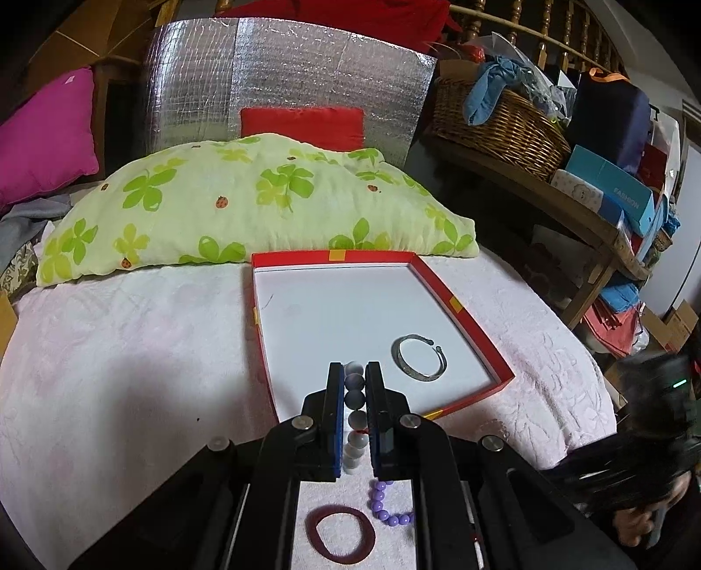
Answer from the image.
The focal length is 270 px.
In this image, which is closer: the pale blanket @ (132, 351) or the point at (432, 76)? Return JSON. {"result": "pale blanket @ (132, 351)"}
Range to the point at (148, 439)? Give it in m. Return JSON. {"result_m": 0.16}
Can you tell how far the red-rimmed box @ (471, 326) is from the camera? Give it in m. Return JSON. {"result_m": 0.33}
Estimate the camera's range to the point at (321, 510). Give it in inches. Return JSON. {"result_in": 6}
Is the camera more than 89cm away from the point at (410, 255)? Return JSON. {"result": false}
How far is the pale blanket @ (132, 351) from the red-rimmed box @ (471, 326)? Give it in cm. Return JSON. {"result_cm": 42}
